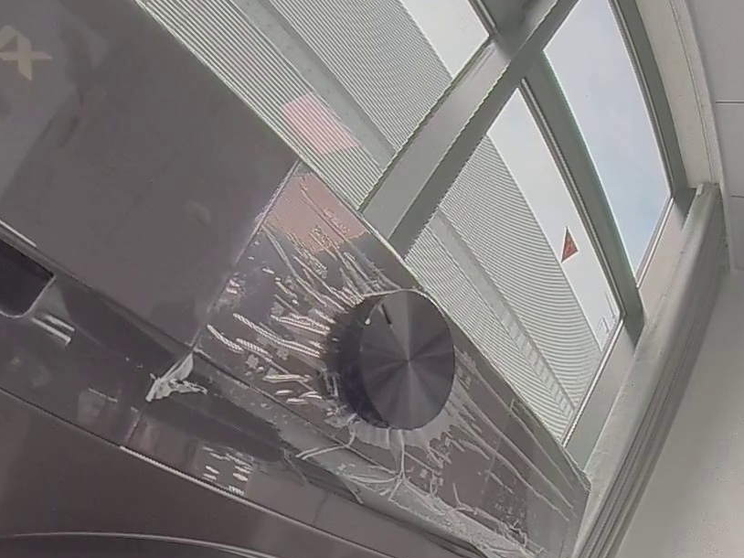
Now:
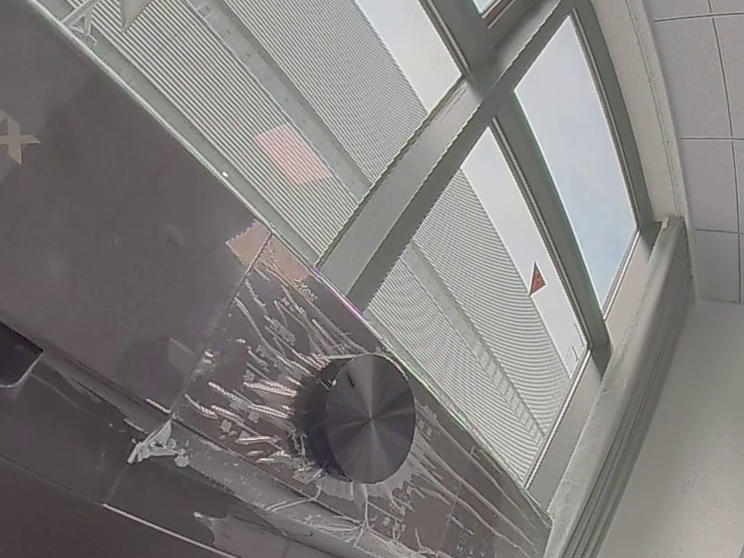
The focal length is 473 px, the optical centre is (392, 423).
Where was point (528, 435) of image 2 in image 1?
[558, 407]
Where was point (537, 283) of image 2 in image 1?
[568, 249]
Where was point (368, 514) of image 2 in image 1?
[404, 465]
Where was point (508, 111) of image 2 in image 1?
[538, 72]
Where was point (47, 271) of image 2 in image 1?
[59, 190]
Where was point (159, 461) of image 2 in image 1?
[181, 400]
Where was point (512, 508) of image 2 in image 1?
[551, 466]
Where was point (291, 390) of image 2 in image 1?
[322, 326]
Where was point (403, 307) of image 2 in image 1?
[430, 273]
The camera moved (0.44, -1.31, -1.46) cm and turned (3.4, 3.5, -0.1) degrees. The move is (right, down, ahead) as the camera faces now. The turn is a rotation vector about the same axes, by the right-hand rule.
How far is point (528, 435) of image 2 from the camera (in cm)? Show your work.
Match in image 1: (558, 407)
Lens distortion: small
With the camera's turn undone = (558, 407) rotated by (-3.4, -3.5, 0.1) degrees = (526, 435)
Parallax in x = 526 − 528 = -2 px, too small to triangulate
Depth ≈ 194.5 cm
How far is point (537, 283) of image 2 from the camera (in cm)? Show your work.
Match in image 1: (568, 249)
Lens distortion: too large to triangulate
Depth ≈ 168.7 cm
